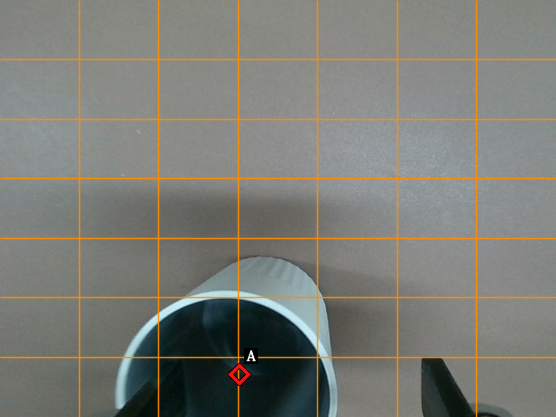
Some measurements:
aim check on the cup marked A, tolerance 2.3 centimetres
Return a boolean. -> false
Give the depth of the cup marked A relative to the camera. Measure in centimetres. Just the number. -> 22.8
